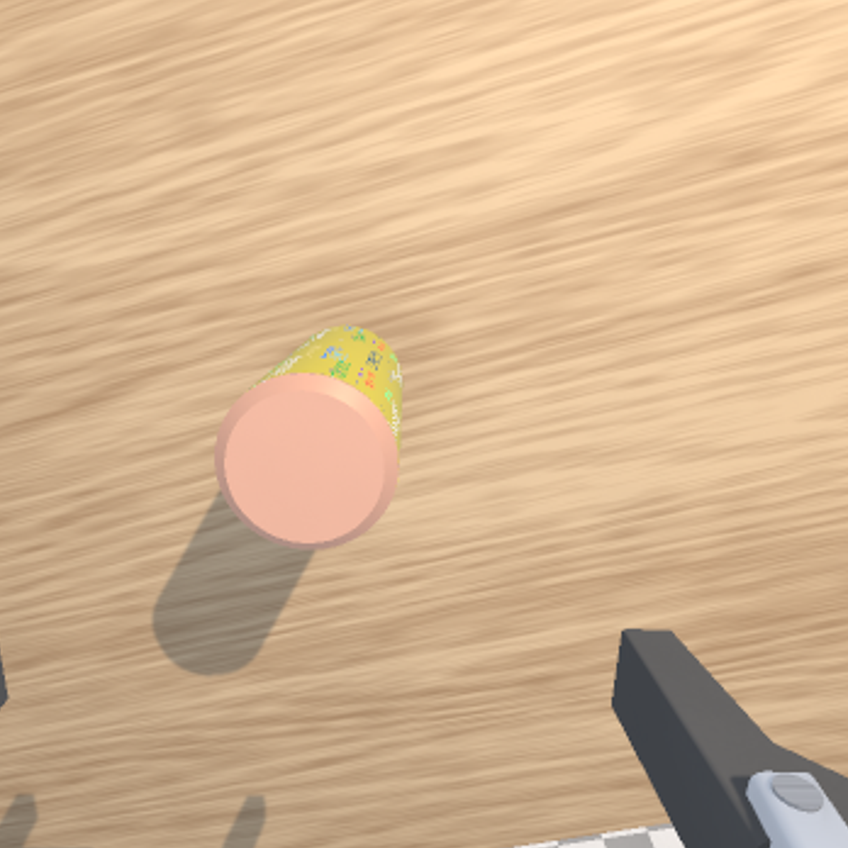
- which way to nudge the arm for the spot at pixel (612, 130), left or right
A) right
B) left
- A)
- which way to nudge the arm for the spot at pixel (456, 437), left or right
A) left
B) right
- B)
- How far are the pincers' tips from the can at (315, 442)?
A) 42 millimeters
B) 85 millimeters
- B)
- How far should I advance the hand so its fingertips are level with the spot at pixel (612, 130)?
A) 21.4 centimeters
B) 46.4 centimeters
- A)
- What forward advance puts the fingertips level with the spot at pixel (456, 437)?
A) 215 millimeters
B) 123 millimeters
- A)
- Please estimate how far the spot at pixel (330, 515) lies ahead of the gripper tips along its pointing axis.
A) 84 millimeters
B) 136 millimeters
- A)
